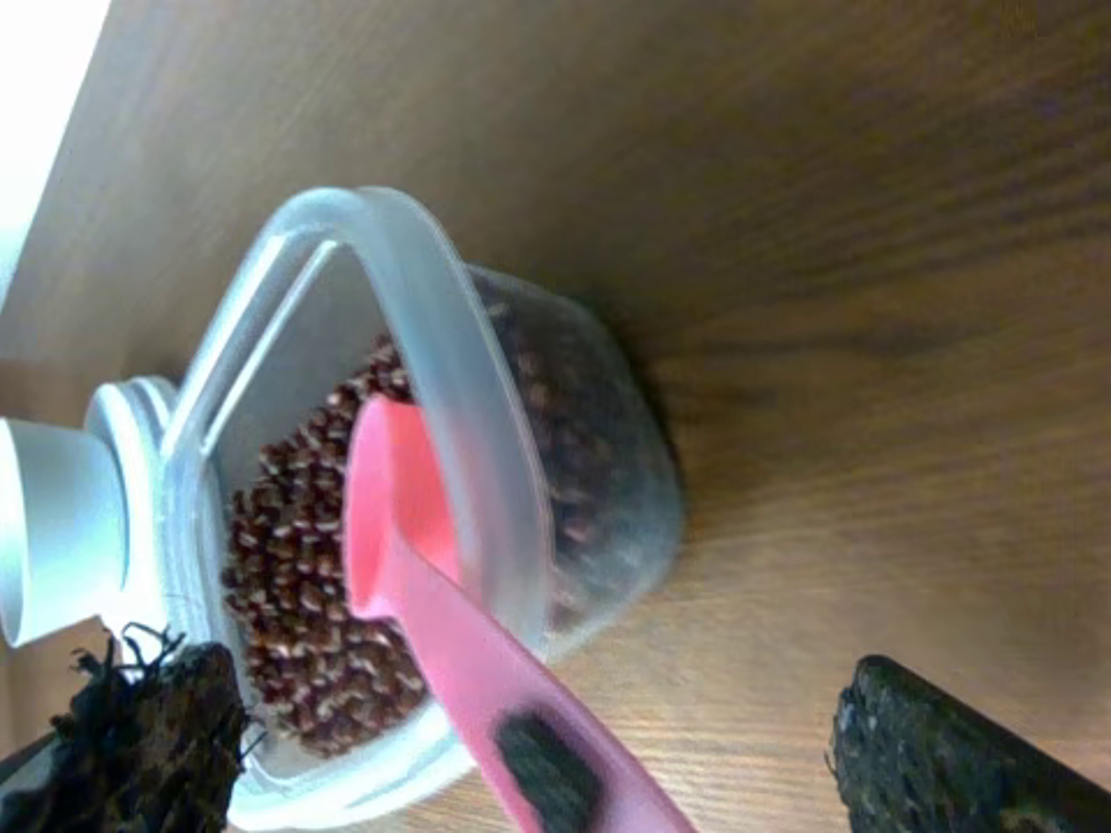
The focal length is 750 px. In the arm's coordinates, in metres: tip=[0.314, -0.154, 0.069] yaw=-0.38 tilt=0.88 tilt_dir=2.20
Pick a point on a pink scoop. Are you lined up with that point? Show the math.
Pink scoop: pixel (491, 681)
Spot straight below the gripper: (547, 691)
Error right in the image ~ -0.009 m
Error up in the image ~ -0.001 m
Image right, in the arm's axes = (cos(yaw), sin(yaw)) = (cos(-0.38), sin(-0.38)) = (0.929, -0.371)
Image up, in the arm's axes = (-sin(yaw), cos(yaw)) = (0.371, 0.929)
Move = error right * image right + error up * image up = -0.009 * (0.929, -0.371) + (-0.001) * (0.371, 0.929) = (-0.009, 0.002) m
Goal = tip + move = (0.314, -0.154) + (-0.009, 0.002) = (0.305, -0.152) m
Distance to move = sqrt((-0.009)**2 + 0.002**2) = 0.009 m
Lined up (within 0.02 m)? 0.009 < 0.02, so yes
